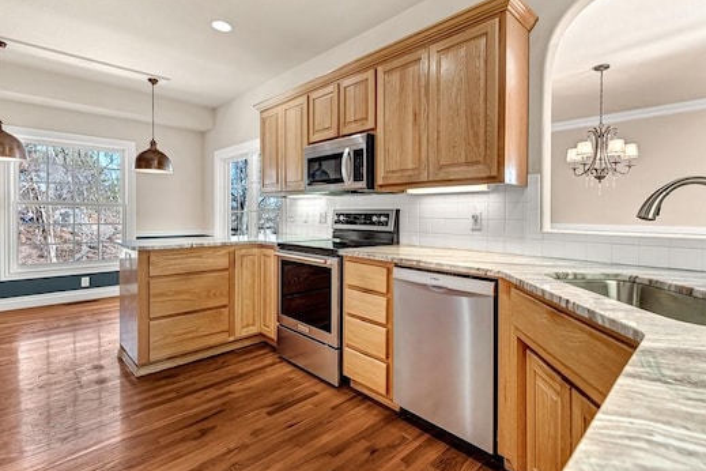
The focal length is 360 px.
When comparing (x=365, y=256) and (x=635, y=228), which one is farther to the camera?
(x=635, y=228)

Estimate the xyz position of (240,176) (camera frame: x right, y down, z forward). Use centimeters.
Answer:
(-154, -83, 505)

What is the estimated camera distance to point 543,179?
201 centimetres

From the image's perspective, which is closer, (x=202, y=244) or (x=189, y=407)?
(x=189, y=407)

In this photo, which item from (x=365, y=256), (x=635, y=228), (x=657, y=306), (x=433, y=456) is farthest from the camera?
(x=635, y=228)

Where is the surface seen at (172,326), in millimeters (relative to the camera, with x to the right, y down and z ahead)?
(-1331, 662, 2796)

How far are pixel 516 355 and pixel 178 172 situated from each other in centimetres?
534

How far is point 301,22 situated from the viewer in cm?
294

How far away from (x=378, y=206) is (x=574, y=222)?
424cm

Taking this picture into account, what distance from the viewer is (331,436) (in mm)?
1953

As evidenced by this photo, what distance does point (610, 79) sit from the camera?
384cm

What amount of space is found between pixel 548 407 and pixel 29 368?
135 inches

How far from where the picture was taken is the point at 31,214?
4.54 meters

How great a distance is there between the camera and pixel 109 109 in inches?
179

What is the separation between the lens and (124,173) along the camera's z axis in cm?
510

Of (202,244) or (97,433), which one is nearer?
(97,433)

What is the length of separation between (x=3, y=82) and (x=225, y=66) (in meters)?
2.24

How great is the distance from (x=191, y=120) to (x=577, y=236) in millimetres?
5102

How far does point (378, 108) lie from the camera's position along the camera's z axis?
245 centimetres

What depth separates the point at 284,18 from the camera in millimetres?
2876

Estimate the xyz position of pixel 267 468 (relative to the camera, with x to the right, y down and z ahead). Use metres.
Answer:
(-0.38, 1.05, 1.72)

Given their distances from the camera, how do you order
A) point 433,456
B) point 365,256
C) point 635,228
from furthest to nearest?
point 635,228
point 365,256
point 433,456

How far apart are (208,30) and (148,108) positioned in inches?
89.1
